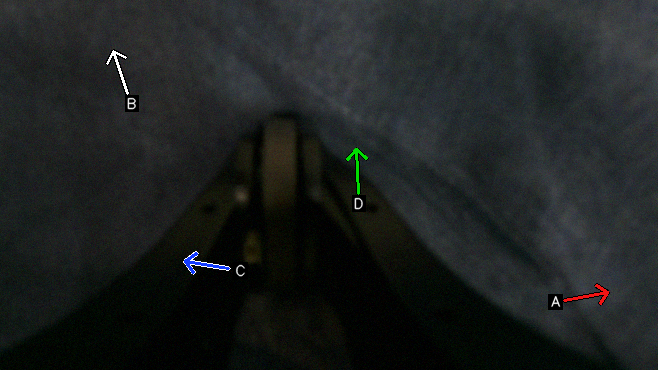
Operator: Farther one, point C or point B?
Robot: Point B.
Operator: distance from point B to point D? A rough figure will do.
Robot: Around 8 cm.
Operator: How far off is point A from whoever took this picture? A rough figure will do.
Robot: Around 11 cm.
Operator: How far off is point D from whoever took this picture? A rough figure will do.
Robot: Around 12 cm.
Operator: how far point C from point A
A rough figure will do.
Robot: Around 11 cm.
